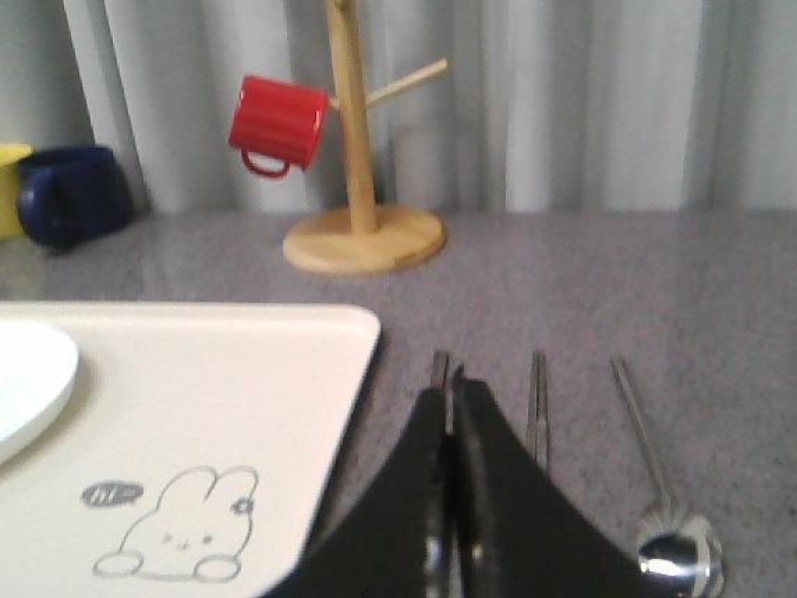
Prompt: If the tray at pixel <174, 483> were nudged away from the picture's centre line, which way would it travel, right or left?
Response: left

Prompt: After giving the photo a quarter turn to the right, is the gripper below or above the spoon at pixel <679, 548>?
Response: above

Prompt: Is the spoon at pixel <679, 548> closest to the left or right edge of the photo?
Response: right

Prompt: If the camera pans left, will the tray at pixel <174, 483> drift toward the middle of the frame?
Response: yes

